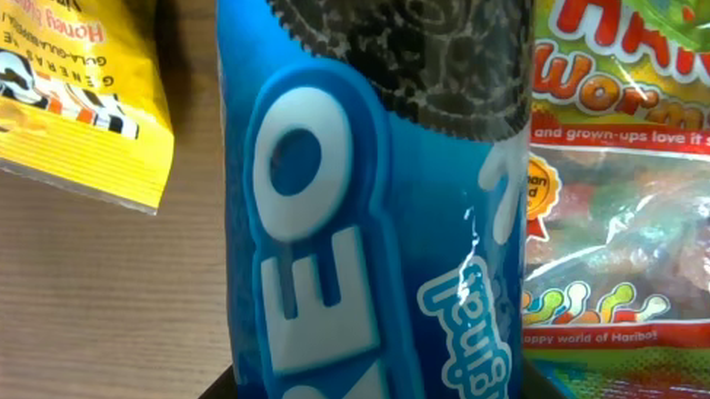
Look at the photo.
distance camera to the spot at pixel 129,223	20.0 centimetres
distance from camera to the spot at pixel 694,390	14.6 centimetres
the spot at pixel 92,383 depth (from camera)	22.2 centimetres
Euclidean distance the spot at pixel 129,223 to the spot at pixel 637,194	19.0 centimetres
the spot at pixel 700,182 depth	13.5 centimetres
